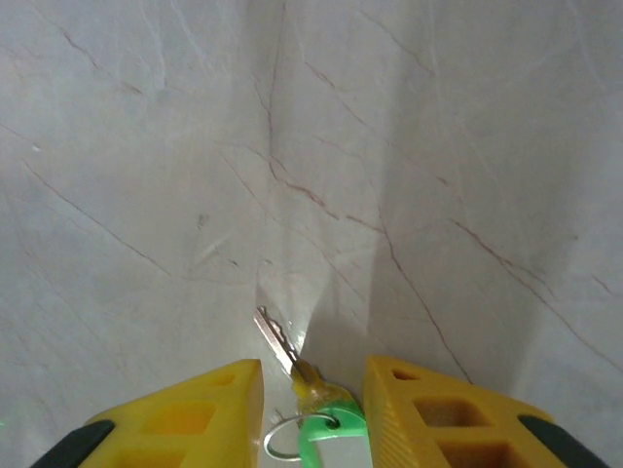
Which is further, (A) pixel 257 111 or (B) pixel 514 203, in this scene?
(A) pixel 257 111

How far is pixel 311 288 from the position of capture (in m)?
0.099

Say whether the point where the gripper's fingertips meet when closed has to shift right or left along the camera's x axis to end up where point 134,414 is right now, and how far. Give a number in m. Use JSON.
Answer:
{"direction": "left", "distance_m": 0.032}

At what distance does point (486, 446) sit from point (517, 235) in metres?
0.041

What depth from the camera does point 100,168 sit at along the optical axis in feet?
0.437

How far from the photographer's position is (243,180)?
107 millimetres

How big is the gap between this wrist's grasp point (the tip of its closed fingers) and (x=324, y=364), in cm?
0.7

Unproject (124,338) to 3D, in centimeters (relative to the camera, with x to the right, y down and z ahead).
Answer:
(-6.4, 3.6, 13.4)

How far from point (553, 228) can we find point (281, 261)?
0.205 feet

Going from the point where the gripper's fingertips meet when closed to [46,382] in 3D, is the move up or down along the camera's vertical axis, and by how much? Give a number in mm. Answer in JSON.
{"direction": "down", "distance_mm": 26}

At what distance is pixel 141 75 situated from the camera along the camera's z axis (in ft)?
0.398

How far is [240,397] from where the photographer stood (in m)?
0.071

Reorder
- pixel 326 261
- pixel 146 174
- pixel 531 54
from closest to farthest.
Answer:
pixel 531 54, pixel 326 261, pixel 146 174

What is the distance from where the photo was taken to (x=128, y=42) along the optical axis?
0.404 ft

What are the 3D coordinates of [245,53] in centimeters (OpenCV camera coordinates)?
(-1.7, -4.9, 10.3)

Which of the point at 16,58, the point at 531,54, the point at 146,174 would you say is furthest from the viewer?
the point at 16,58

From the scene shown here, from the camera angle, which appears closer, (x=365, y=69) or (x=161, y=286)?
(x=365, y=69)

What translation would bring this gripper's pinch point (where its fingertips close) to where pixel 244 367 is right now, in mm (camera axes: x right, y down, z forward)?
(-15, -6, -8)

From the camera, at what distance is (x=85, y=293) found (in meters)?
0.142

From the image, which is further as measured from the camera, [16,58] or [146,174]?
[16,58]

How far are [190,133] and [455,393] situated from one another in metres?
0.097

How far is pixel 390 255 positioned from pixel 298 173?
32 mm

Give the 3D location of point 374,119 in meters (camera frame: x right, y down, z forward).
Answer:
(0.016, -0.027, 0.089)

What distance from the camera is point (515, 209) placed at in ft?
0.254

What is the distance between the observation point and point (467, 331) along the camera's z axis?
8.3 centimetres

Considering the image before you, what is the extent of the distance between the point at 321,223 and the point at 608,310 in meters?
0.061

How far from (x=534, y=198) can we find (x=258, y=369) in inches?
2.71
